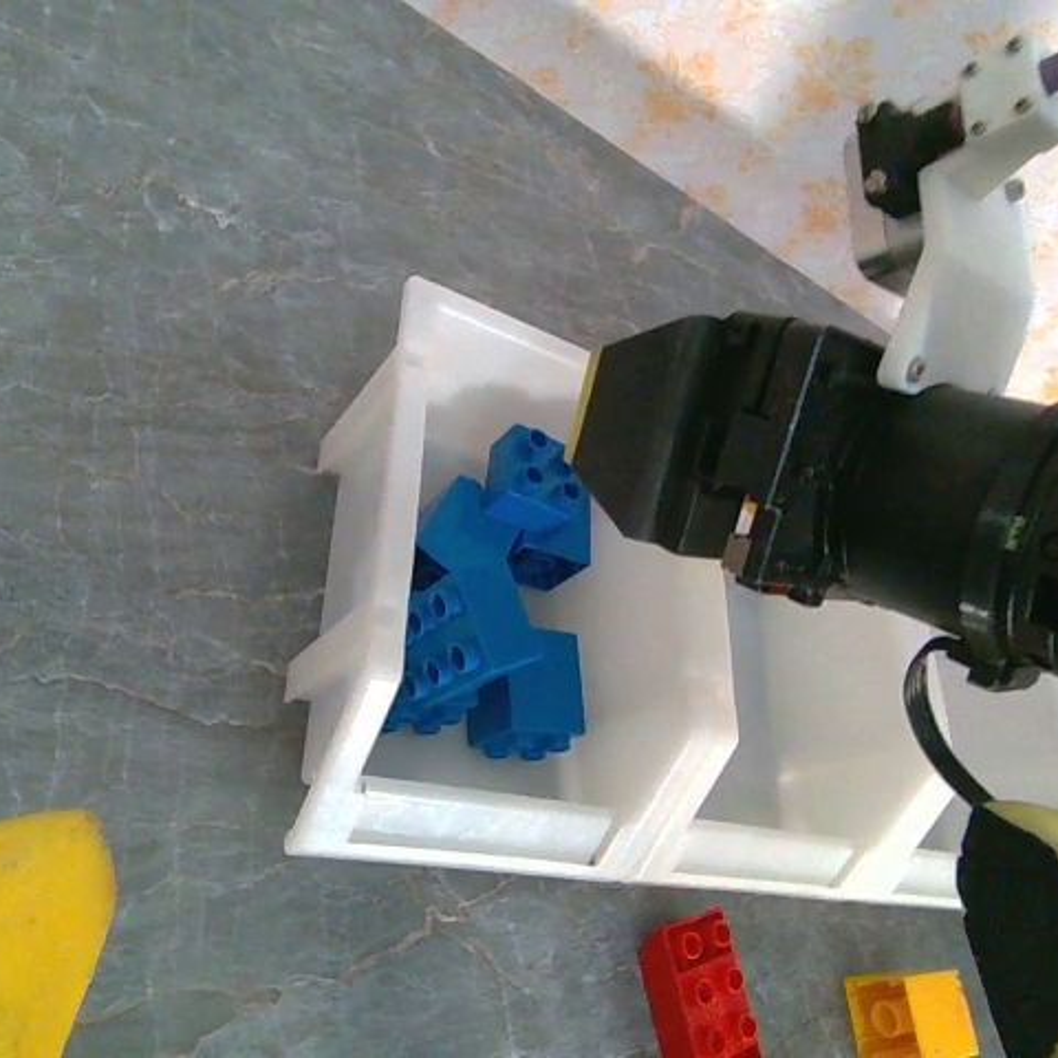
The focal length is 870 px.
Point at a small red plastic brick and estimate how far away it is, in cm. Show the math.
Position in the image: (697, 992)
Edges: (651, 1007), (743, 982)
Apparent size = √((743 - 651)² + (1007 - 982)²) = 95 px
Physical size ≈ 3.6 cm
Distance from the camera = focal length × physical size / apparent size = 870 × 3.6 / 95 = 33.0 cm
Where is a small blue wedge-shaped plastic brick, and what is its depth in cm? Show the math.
Position in the image: (536, 494)
Edges: (535, 430), (535, 532)
Apparent size = 532 - 430 = 102 px
Physical size ≈ 3.8 cm
Distance from the camera = focal length × physical size / apparent size = 870 × 3.8 / 102 = 32.4 cm
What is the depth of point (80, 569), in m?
0.273
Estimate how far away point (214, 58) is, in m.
0.390
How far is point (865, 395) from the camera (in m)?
0.203
